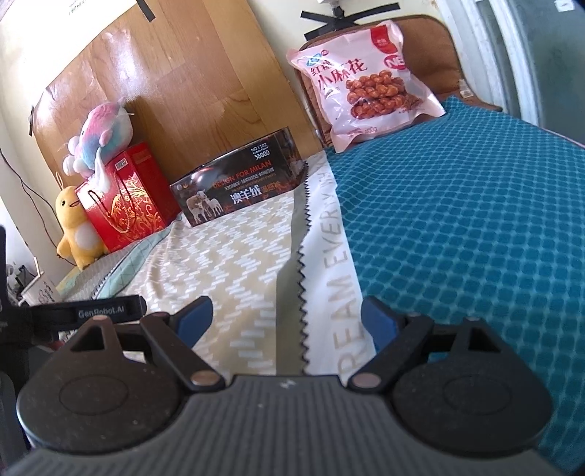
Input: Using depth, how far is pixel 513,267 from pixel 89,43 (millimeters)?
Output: Roughly 892 millimetres.
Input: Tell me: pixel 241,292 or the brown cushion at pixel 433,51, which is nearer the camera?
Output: Pixel 241,292.
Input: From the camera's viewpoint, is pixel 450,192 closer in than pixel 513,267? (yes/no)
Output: No.
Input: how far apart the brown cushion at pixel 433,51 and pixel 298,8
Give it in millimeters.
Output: Roughly 309 millimetres.
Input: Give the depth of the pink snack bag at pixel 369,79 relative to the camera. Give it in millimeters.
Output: Roughly 395 millimetres.
